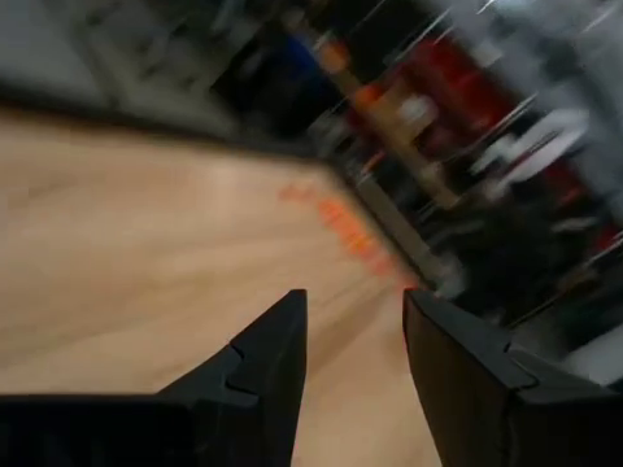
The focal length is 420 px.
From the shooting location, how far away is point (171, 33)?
10.387ft

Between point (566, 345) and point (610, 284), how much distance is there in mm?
716

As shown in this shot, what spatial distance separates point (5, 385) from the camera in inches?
7.46

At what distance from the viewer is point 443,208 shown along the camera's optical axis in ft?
9.916

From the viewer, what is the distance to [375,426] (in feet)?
1.223

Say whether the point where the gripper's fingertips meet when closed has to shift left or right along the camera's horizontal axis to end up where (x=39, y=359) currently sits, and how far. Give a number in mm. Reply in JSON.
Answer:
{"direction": "left", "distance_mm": 146}

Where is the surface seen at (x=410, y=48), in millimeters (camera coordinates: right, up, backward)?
(853, 1588, -3591)

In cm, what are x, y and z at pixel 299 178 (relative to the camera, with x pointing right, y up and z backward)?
(-1.9, 8.6, -65.8)

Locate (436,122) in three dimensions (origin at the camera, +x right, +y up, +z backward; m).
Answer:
(1.011, 0.895, -3.373)

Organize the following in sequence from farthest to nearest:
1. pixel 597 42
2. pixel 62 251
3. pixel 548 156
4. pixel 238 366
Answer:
pixel 597 42 → pixel 548 156 → pixel 62 251 → pixel 238 366

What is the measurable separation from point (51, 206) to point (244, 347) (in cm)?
25.7

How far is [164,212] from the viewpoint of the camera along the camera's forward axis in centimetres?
35.5

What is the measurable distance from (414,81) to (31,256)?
3.767 m

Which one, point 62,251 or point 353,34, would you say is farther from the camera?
point 353,34

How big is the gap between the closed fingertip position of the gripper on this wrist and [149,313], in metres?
0.205

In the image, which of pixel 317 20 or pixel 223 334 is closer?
pixel 223 334

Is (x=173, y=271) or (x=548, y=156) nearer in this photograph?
(x=173, y=271)

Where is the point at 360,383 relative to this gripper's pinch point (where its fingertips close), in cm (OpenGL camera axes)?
(3.4, -12.4, -29.3)

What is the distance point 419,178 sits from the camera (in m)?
2.986

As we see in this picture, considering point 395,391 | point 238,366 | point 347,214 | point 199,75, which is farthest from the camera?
point 199,75

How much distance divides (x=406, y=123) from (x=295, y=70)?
864 mm

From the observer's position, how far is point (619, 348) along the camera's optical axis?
12.645 feet

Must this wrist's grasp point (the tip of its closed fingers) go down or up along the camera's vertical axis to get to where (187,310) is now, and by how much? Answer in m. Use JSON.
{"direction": "down", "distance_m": 0.035}

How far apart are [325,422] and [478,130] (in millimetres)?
3631

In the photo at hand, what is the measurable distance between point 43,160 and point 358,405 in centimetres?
31.8

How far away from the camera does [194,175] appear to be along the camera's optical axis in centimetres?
43.2

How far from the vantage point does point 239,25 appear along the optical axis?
3.455 m
